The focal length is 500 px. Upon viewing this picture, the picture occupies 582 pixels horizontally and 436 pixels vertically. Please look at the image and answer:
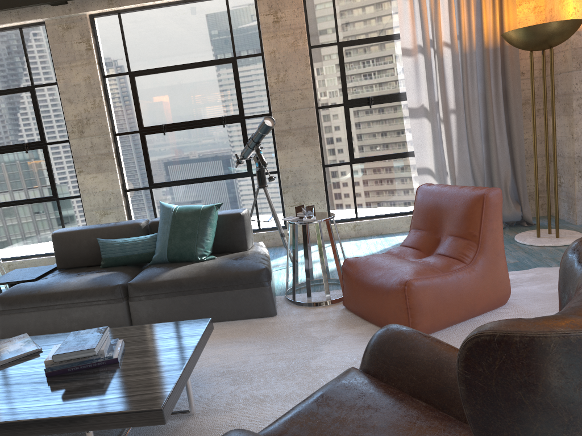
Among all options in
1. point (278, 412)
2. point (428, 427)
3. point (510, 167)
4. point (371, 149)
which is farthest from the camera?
point (371, 149)

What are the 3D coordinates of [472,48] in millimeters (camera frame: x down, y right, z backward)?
(-1673, 1785, -4970)

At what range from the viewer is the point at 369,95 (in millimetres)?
5321

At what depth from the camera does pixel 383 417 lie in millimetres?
1477

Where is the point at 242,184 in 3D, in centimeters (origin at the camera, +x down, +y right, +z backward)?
(-37, -53, -558)

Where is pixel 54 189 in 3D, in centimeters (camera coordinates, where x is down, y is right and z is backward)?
(-32, -268, -570)

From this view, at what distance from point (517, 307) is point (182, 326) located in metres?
2.03

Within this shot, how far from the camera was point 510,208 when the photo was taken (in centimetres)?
499

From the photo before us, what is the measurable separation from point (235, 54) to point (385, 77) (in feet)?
5.25

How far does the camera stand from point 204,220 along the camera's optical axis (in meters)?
3.82

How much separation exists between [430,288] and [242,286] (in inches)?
50.8

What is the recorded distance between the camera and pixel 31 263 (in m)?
5.81

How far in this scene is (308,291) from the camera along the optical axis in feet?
11.8

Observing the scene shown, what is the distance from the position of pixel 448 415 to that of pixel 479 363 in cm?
77

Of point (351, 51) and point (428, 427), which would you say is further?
point (351, 51)

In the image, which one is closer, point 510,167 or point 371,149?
point 510,167

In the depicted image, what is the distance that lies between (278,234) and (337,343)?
2722mm

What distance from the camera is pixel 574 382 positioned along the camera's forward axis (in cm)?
77

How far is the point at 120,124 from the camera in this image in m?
5.52

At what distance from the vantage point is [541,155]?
5.27 metres

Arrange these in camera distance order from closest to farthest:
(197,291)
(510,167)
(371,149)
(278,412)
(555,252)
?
1. (278,412)
2. (197,291)
3. (555,252)
4. (510,167)
5. (371,149)

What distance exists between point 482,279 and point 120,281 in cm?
246
